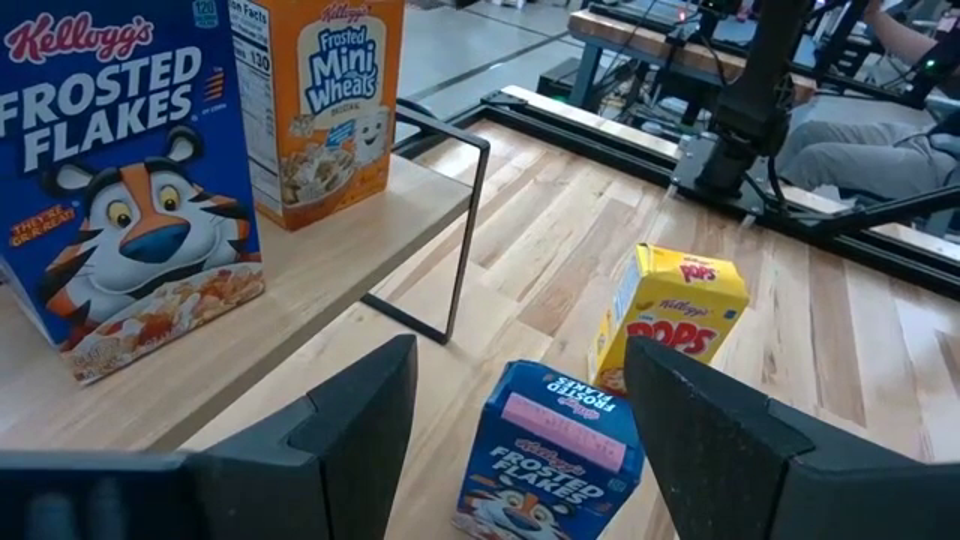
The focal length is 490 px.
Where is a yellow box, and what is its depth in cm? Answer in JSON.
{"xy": [675, 317], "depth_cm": 33.1}
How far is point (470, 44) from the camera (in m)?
4.03
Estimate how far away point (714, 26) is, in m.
1.59
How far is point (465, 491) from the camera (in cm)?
26.2
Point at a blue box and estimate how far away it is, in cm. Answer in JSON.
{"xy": [548, 452], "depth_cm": 21.5}
